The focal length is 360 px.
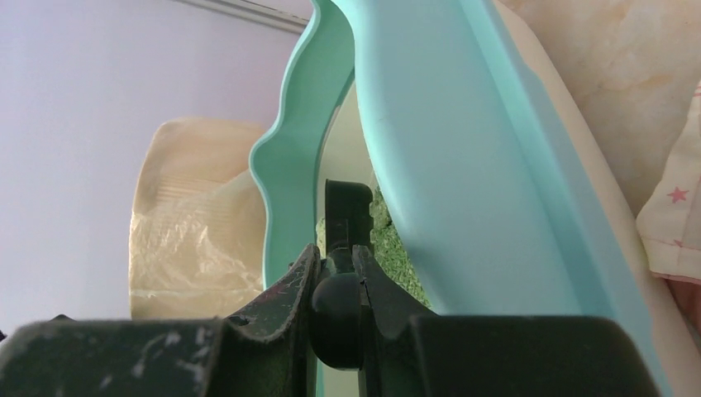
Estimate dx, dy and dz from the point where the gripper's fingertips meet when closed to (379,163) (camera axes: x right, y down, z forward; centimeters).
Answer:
(1.6, -3.7, 0.5)

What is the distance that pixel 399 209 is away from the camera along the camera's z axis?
0.476 ft

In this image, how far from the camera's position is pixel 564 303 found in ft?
0.422

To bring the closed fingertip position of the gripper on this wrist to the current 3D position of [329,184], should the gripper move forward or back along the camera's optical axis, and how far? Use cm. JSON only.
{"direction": "forward", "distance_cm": 5.6}

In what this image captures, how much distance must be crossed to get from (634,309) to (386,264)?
31.5 centimetres

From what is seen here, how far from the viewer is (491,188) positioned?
5.78 inches

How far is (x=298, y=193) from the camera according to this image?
0.451 m

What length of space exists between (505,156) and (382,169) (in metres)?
0.054

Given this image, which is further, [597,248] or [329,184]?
[329,184]

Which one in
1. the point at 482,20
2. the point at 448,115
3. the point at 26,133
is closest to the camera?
the point at 448,115

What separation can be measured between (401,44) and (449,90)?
3.7 centimetres

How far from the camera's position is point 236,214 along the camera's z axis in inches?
15.80

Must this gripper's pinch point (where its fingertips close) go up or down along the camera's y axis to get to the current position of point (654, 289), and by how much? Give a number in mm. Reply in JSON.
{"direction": "down", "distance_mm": 20}

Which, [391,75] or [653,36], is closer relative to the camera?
[391,75]

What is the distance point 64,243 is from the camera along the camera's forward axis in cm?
73.0

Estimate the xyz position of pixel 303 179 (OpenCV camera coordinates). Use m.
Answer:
(-0.061, -0.027, 0.462)

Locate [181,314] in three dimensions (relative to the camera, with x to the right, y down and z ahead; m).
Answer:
(-0.213, 0.143, 0.445)

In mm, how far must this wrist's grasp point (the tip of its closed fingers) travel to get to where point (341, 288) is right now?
51

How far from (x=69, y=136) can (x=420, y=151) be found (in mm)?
822

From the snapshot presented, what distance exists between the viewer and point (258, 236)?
1.337ft

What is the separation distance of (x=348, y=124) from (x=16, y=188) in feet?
2.292

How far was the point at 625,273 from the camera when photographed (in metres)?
0.125

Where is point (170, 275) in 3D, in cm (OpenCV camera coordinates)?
(-20.5, 8.4, 40.5)

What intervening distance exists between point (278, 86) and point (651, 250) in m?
0.798

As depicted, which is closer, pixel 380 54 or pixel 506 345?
pixel 506 345

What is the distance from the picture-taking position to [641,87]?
0.205 meters

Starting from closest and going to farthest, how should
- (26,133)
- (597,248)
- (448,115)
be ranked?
(597,248) → (448,115) → (26,133)
